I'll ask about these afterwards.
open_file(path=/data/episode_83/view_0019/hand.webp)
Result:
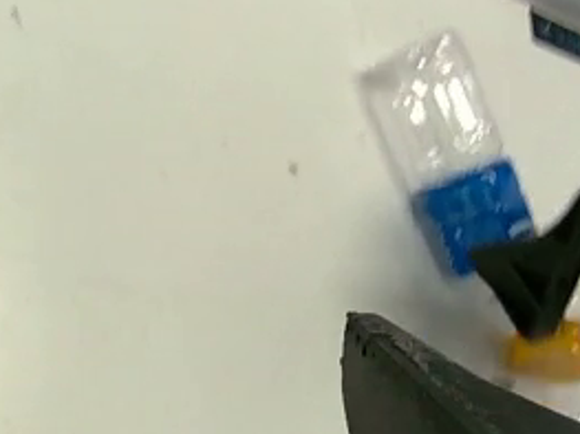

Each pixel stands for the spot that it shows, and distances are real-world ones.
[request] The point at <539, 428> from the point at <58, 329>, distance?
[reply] Approx. 37.7 centimeters
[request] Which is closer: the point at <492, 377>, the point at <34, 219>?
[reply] The point at <34, 219>
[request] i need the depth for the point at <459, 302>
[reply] Approx. 65.4 centimeters
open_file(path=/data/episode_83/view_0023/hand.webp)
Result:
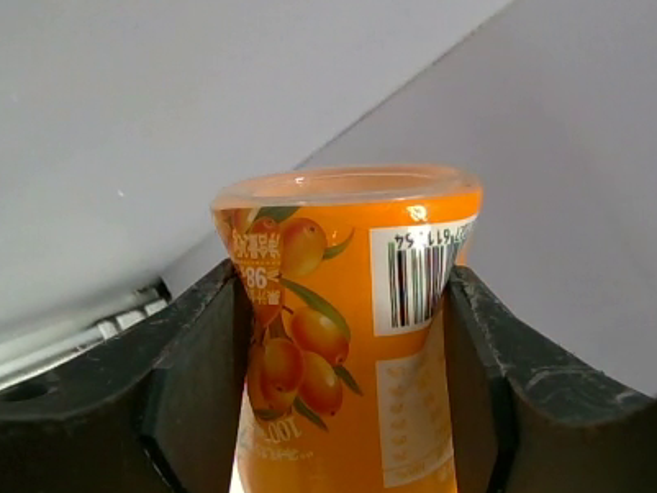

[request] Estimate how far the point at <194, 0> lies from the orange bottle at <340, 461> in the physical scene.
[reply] Approx. 15.6 centimeters
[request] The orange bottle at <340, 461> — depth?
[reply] Approx. 12.2 centimeters
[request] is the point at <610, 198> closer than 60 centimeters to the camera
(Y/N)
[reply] Y
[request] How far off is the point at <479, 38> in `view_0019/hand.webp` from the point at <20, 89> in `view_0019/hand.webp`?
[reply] Approx. 42.5 centimeters
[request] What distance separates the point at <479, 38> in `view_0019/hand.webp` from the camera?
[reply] Approx. 75.4 centimeters
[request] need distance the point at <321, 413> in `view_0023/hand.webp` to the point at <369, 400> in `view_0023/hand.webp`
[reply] Approx. 0.9 centimeters
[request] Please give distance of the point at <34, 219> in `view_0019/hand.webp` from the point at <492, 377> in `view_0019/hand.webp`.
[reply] Approx. 36.8 centimeters
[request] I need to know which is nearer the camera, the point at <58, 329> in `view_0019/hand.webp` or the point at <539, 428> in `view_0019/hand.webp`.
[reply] The point at <539, 428> in `view_0019/hand.webp`
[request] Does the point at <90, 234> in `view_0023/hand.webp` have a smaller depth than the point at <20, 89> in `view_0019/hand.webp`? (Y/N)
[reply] Y
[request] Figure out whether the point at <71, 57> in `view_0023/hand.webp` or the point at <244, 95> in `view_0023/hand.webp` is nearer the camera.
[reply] The point at <71, 57> in `view_0023/hand.webp`
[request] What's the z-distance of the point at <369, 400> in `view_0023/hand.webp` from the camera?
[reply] Approx. 12.1 centimeters
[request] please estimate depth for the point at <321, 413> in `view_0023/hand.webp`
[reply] Approx. 12.2 centimeters
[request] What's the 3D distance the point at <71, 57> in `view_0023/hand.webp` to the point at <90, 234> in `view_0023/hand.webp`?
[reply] Approx. 19.9 centimeters
